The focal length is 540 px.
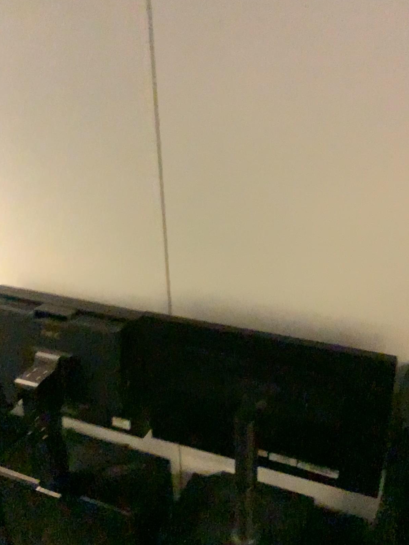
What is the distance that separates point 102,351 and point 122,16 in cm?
73

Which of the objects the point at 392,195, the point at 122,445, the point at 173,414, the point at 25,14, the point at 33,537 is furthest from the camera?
the point at 33,537

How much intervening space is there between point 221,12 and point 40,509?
4.64 feet

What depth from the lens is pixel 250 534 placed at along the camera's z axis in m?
1.25

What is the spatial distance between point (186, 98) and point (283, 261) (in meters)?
0.38

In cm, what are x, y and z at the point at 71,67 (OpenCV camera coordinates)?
(-28, -43, 116)

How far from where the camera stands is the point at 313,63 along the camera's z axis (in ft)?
3.13

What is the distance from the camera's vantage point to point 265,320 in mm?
1210

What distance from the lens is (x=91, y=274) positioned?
54.3 inches

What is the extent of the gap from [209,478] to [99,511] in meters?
0.30

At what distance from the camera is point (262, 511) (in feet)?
4.14

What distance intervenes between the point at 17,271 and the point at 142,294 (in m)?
0.40

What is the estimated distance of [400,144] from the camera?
0.95 metres

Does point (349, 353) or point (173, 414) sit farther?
point (173, 414)

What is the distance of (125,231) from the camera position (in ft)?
4.18

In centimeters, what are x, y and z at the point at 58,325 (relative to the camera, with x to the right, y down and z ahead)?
(-36, 13, 133)

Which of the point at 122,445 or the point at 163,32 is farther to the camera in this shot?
the point at 122,445

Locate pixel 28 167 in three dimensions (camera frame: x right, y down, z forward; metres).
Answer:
(-0.43, -0.26, 1.33)

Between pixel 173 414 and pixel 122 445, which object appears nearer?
pixel 173 414

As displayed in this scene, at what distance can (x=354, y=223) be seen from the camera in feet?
3.40

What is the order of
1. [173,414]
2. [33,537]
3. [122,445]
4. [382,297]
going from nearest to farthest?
[382,297]
[173,414]
[122,445]
[33,537]

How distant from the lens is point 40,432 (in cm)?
161

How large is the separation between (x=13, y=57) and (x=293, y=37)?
0.65 m
